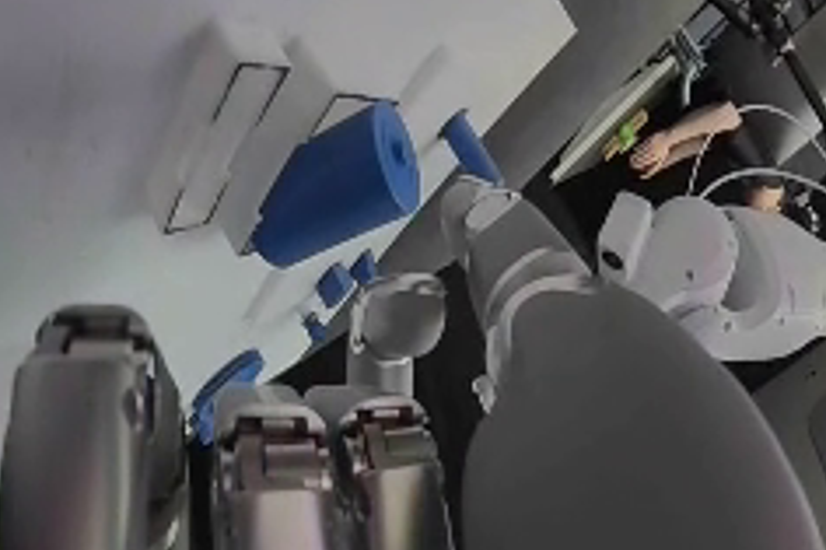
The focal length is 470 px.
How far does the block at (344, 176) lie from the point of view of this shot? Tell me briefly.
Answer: In camera coordinates, the block at (344, 176) has a depth of 144 mm.
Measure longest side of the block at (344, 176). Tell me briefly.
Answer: A ruler laid along the block at (344, 176) would read about 57 mm.
